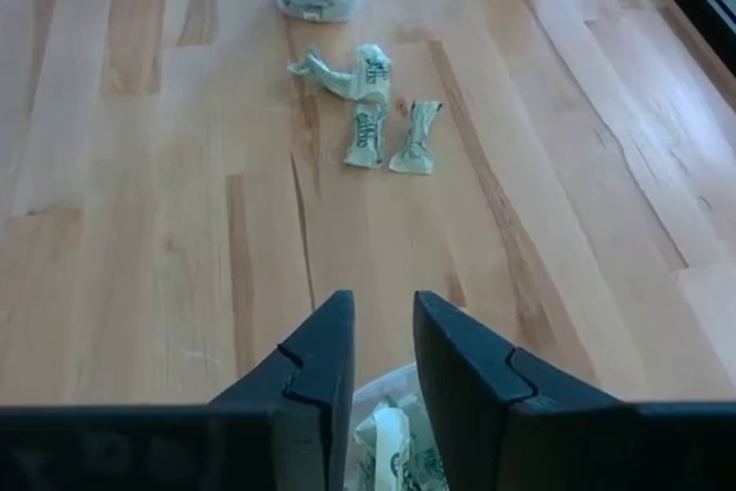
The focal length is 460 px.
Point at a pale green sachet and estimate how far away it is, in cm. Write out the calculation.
Position in the image: (413, 159)
Endpoints: (410, 173), (420, 102)
Apparent size = sqrt((420 - 410)**2 + (173 - 102)**2) = 72 px
True size ~ 4.9 cm
Depth = focal length * true size / apparent size = 460 * 4.9 / 72 = 31.3 cm
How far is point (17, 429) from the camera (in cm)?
3.4
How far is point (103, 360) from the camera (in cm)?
23.6
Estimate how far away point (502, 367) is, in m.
0.07
